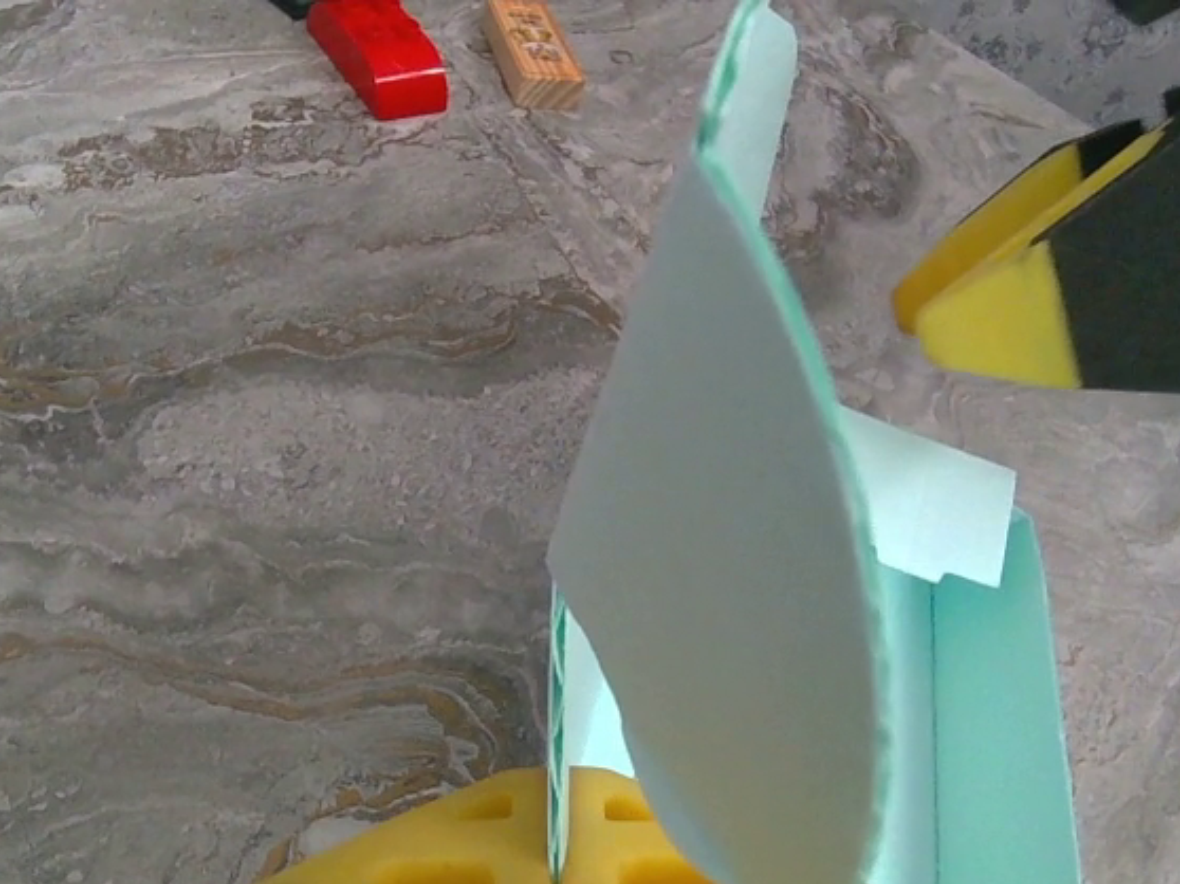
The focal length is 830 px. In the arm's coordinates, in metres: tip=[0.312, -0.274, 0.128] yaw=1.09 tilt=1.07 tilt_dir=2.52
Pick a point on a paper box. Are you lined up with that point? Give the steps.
Paper box: at (800, 593)
Spot straight below the gripper: (552, 821)
Gap right in the image: about 0.001 m
Gap up in the image: about -0.002 m
Image right, in the arm's axes = (cos(yaw), sin(yaw)) = (cos(1.09), sin(1.09)) = (0.462, 0.887)
Image up, in the arm's axes = (-sin(yaw), cos(yaw)) = (-0.887, 0.462)
Move = gap right * image right + gap up * image up = 0.001 * (0.462, 0.887) + (-0.002) * (-0.887, 0.462) = (0.002, 0.000) m
Target = tip + move = (0.312, -0.274) + (0.002, 0.000) = (0.314, -0.274) m
Distance to move = sqrt(0.002^2 + 0.000^2) = 0.002 m
Lined up (within 0.02 m)? 0.002 < 0.02, so yes
